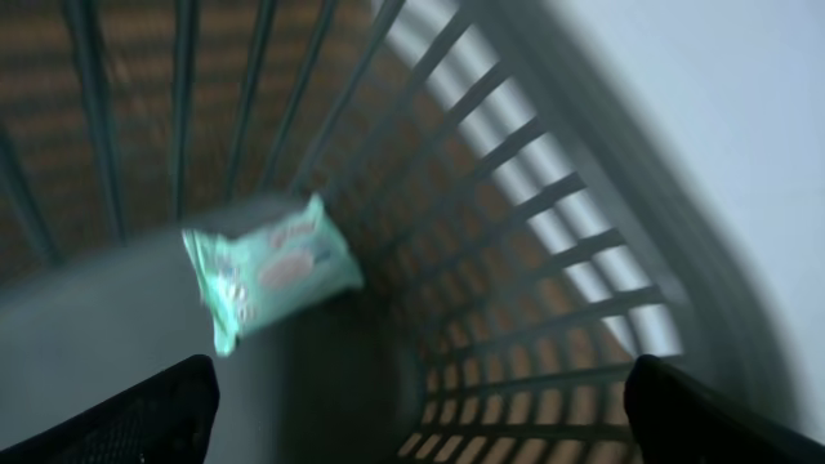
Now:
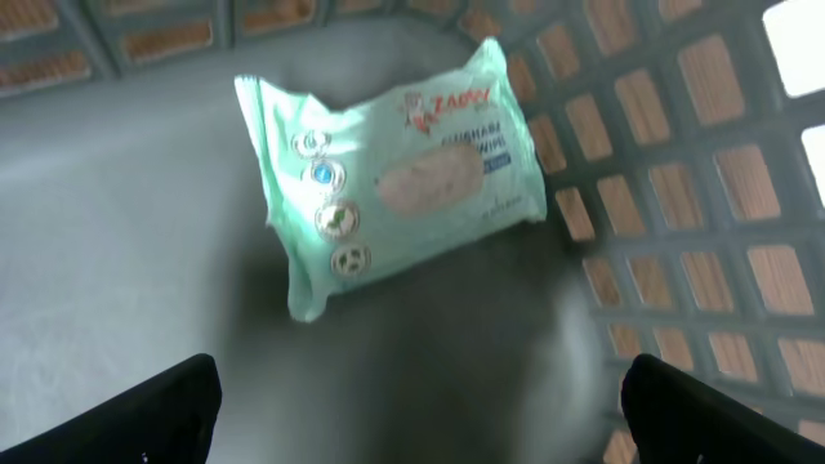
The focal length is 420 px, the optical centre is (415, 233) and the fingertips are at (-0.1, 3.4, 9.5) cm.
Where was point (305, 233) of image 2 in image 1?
[221, 302]
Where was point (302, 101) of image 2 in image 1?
[215, 236]
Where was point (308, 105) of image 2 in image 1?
[219, 238]
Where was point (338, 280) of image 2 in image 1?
[240, 323]
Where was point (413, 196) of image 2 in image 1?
[275, 278]
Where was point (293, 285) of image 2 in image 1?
[216, 332]
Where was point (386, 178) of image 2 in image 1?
[260, 271]
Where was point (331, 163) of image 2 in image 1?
[232, 266]
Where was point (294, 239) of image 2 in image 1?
[215, 307]
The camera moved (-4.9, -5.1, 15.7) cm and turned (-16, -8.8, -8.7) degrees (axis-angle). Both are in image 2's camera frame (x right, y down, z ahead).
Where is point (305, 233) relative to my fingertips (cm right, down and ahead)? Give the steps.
In image 1: (221, 302)
Lens distortion: small
Corrected for the turn = (221, 302) rotated by (16, 8.8, 8.7) degrees = (295, 160)
Parallax in y = 160 − 233 = -73 px
Pixels from centre = 160 − 233 = -73 px
Depth = (focal length × move down − pixels from centre × move ahead) / parallax = (420 × (-5.1) − (-73) × 15.7) / (-73) = (-2142 − (-1146.1)) / (-73) = -995.9 / (-73) = 13.6 cm
Right of the camera = (x − centre x) × depth / focal length = (305 − 415) × 13.6 / 420 = -3.6 cm
Down from the camera = (y − centre y) × depth / focal length = (233 − 233) × 13.6 / 420 = 0.0 cm
Offset = (right, down, depth) − fingertips = (-3.6, 0.0, 13.6) − (-0.1, 3.4, 9.5) = (-3.5, -3.4, 4.1) cm
Would the fingertips close on that exact spot? no
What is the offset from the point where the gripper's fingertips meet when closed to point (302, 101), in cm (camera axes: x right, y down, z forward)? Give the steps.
In image 1: (215, 236)
Lens distortion: small
Corrected for the turn = (215, 236) rotated by (16, 8.8, 8.7) degrees = (293, 94)
Parallax in x = 293 − 302 = -9 px, too small to triangulate
Depth by eye ≈ 13.9 cm
Right of the camera = (x − centre x) × depth / focal length = (302 − 415) × 13.9 / 420 = -3.7 cm
Down from the camera = (y − centre y) × depth / focal length = (101 − 233) × 13.9 / 420 = -4.4 cm
Offset = (right, down, depth) − fingertips = (-3.7, -4.4, 13.9) − (-0.1, 3.4, 9.5) = (-3.6, -7.8, 4.4) cm
Would the fingertips close on that exact spot? no
